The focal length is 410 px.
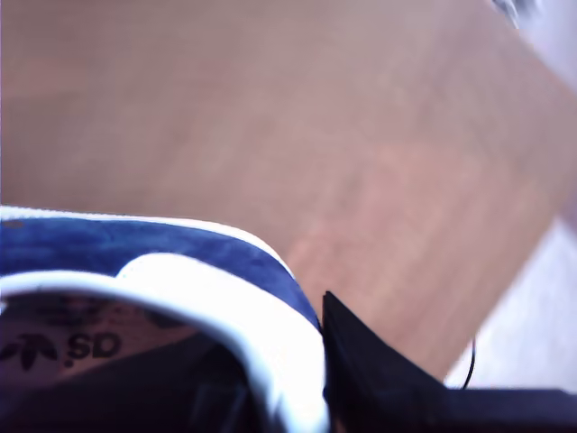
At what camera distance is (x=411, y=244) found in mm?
206

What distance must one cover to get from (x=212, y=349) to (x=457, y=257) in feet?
0.514

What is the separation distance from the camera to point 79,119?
175mm

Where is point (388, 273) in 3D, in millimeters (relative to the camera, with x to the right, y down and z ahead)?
(47, 29, 206)

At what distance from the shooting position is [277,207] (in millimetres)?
193

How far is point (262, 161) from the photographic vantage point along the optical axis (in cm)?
19.0

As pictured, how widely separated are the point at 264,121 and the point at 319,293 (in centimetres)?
8.7

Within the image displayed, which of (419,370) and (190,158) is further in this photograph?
(190,158)

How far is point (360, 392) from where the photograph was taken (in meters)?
0.083

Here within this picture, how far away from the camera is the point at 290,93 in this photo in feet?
0.617

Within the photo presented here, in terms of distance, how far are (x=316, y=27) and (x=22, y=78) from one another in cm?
12.6

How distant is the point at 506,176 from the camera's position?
8.30 inches

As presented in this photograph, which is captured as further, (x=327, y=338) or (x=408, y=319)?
(x=408, y=319)

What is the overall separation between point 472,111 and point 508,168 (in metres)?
0.035

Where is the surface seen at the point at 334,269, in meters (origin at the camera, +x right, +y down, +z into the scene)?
(0.020, 0.026, 0.201)

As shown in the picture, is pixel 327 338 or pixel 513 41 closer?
pixel 327 338

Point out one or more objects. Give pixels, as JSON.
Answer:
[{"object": "suede blue shoe", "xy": [179, 262]}]

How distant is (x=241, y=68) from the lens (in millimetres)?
183
